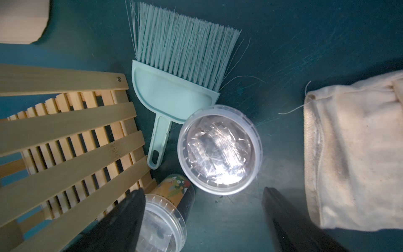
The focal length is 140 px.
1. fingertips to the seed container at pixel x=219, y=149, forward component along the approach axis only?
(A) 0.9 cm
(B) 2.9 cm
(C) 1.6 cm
B
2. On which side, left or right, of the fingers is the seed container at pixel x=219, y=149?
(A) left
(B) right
B
